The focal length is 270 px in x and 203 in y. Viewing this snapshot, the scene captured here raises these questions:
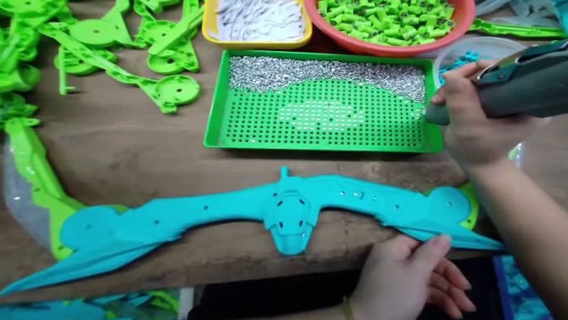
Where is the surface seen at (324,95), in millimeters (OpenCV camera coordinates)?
(47, -98, 302)

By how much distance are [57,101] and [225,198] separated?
0.824 ft

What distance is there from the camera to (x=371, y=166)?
304mm

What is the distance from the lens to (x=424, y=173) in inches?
11.54

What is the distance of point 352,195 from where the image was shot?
0.279 m

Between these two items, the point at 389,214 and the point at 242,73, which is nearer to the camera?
the point at 389,214

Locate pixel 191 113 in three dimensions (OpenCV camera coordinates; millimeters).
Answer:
(-105, -73, 335)

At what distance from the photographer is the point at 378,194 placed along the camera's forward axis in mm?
276

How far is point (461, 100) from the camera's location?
0.497 ft

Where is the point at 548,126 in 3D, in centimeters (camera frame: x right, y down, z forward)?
(33.1, -4.7, 27.7)

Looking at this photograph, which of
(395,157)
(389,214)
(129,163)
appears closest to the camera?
(389,214)

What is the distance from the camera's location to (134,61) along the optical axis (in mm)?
345

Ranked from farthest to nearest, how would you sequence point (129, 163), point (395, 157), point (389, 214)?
point (129, 163) > point (395, 157) > point (389, 214)

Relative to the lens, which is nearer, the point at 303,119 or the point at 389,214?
the point at 389,214

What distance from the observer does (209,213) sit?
298 mm

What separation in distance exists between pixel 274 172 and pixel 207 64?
7.51 inches

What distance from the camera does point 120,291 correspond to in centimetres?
33.2

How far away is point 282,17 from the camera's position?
30.0 cm

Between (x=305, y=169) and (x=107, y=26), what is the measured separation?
0.325 metres

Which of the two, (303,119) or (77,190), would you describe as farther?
(77,190)

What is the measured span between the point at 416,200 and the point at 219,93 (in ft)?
0.826

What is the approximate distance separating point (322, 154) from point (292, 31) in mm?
200

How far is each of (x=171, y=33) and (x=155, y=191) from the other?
0.789 ft
